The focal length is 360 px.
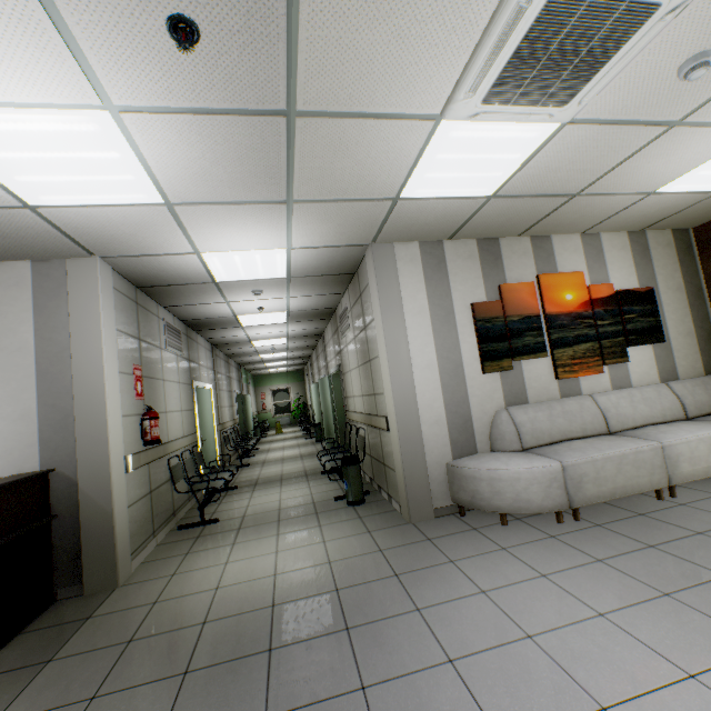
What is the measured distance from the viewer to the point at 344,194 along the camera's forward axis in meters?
3.18

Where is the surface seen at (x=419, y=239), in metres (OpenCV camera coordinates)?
(0.79, -1.43, 4.39)

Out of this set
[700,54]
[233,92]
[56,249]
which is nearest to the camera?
[233,92]

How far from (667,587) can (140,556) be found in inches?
187

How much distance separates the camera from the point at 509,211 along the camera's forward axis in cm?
396

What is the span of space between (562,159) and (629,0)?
56.8 inches

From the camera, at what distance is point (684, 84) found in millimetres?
2402

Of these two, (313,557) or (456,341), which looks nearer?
(313,557)

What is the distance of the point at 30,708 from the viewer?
6.69 ft

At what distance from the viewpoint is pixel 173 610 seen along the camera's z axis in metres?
2.86

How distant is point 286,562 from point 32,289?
12.2ft

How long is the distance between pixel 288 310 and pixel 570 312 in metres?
4.79

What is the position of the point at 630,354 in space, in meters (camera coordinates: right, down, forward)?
(3.76, -0.01, 4.87)

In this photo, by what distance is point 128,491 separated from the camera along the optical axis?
385 cm

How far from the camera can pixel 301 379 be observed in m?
21.8

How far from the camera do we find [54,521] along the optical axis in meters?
3.38

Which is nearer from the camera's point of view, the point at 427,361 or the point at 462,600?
the point at 462,600

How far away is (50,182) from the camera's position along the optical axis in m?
2.52

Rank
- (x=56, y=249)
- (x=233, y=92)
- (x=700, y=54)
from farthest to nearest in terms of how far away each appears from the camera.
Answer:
(x=56, y=249)
(x=700, y=54)
(x=233, y=92)

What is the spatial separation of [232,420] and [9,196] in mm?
9336

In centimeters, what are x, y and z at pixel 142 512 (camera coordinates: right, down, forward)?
(-248, 183, 415)

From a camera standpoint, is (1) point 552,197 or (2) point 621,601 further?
(1) point 552,197

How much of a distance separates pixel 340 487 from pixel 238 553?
238 centimetres
